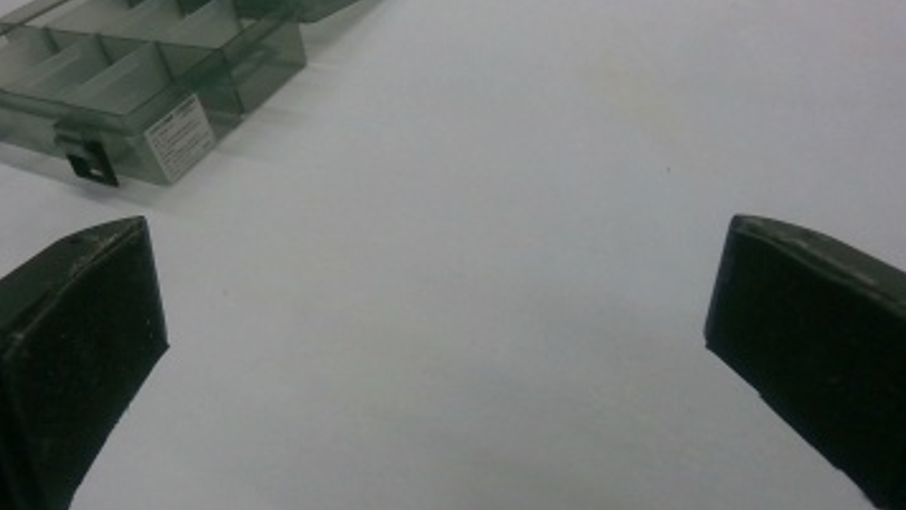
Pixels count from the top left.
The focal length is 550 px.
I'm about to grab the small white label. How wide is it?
about 3.1 centimetres
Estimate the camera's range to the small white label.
about 26.3 centimetres
